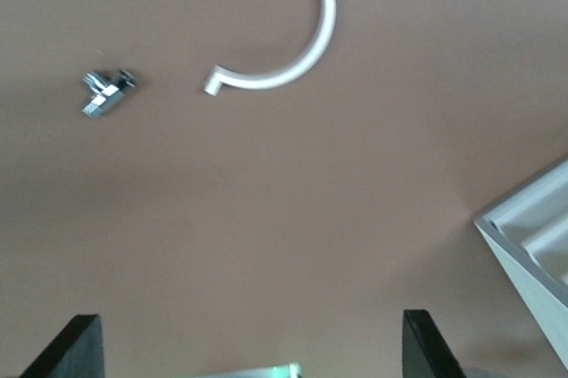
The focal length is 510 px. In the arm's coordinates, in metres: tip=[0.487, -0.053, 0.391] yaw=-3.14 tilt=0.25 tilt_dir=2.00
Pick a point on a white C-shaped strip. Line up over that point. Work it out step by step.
White C-shaped strip: at (221, 76)
Where the gripper would land: (238, 79)
Offset right in the picture ≈ -0.017 m
Offset up in the picture ≈ 0.004 m
Picture right, in the arm's axes = (cos(yaw), sin(yaw)) = (cos(-3.14), sin(-3.14)) = (-1.000, -0.002)
Picture up, in the arm's axes = (-sin(yaw), cos(yaw)) = (0.002, -1.000)
Move = offset right * picture right + offset up * picture up = -0.017 * (-1.000, -0.002) + 0.004 * (0.002, -1.000) = (0.017, -0.004) m
Target = tip + move = (0.487, -0.053) + (0.017, -0.004) = (0.504, -0.057) m
Length of the move = sqrt(0.017^2 + (-0.004)^2) = 0.017 m
Lined up before moving (within 0.02 m)? 0.017 < 0.02, so yes
